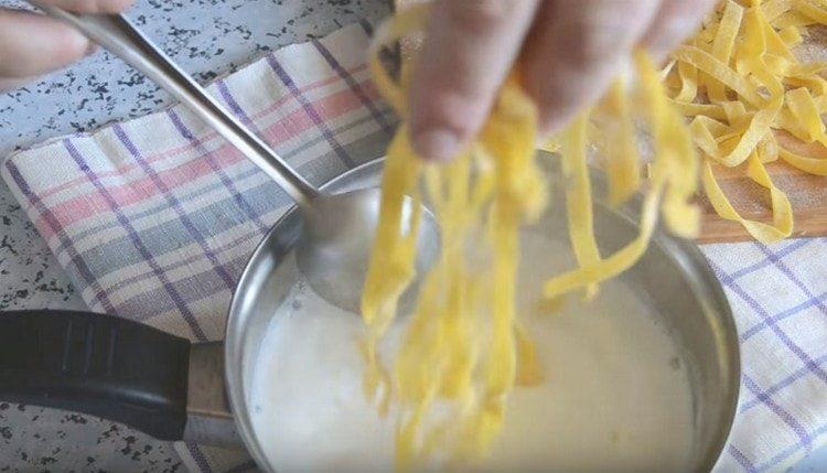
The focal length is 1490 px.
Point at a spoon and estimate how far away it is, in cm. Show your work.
Location: (320, 210)
Opposite edges: (29, 1), (409, 296)
Apparent span = √((409 - 29)² + (296 - 1)²) = 481 px
Real span ≈ 19.0 cm
Depth = focal length × real span / apparent span = 1490 × 19.0 / 481 = 58.9 cm
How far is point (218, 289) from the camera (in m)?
0.617
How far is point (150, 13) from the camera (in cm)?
74.5
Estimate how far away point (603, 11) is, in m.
0.407
